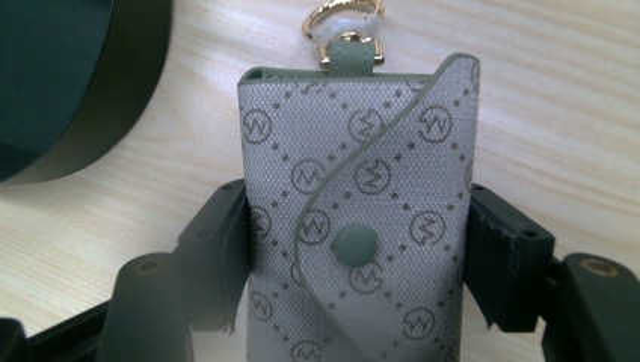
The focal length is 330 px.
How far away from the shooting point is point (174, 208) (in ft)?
0.446

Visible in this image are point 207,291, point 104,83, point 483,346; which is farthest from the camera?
point 483,346

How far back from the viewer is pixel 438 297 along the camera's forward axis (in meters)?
0.079

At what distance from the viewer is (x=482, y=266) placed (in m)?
0.077

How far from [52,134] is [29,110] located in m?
0.014

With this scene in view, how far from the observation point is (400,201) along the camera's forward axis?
0.249 ft

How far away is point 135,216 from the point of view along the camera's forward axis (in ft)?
0.454

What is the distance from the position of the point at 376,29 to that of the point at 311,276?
3.18 inches

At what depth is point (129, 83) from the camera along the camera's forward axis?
0.386 ft

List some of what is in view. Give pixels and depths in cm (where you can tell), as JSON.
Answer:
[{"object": "key pouch", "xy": [358, 227], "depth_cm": 7.7}, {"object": "shiny gold metal clasp", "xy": [323, 11]}]

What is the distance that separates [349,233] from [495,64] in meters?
0.088

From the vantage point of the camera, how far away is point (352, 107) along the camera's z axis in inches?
2.90

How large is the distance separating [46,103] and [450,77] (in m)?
0.156

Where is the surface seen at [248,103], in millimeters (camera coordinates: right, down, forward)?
(-17, -18, 77)

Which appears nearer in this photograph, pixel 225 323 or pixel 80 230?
pixel 225 323

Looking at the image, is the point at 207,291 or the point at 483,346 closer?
the point at 207,291

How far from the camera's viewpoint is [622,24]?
0.364 ft

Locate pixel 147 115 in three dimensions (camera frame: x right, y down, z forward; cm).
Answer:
(-7.0, -2.7, 13.3)
